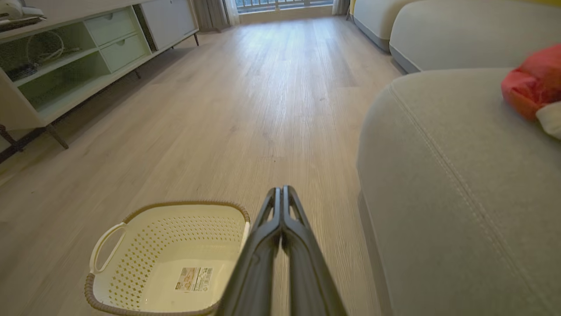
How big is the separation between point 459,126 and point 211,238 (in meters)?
0.543

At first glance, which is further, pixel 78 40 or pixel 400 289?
pixel 78 40

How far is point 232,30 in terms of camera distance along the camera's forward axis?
2993 mm

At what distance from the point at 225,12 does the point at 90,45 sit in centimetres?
240.8

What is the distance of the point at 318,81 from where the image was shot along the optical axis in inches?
53.74

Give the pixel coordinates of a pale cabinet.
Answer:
(65, 66)

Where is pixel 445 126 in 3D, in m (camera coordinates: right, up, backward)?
(0.228, 0.042, -0.294)

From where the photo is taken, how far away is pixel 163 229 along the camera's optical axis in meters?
0.522

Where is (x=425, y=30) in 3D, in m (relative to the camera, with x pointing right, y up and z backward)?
(0.695, 0.607, -1.010)

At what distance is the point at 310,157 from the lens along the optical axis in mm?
821

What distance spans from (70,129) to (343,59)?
1855 mm

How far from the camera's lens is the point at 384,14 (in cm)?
150.2

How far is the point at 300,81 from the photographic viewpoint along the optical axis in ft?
4.555

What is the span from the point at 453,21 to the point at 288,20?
2791 mm

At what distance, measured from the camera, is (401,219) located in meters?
0.312

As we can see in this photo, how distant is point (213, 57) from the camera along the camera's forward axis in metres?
2.054

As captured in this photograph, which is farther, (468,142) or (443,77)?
(443,77)

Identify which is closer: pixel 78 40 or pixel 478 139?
pixel 478 139
